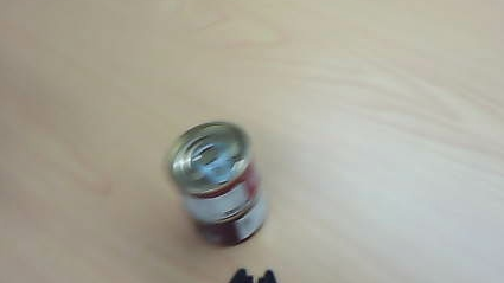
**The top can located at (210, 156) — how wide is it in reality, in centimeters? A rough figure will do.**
5cm

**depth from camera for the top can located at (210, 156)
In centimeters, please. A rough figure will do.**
34cm

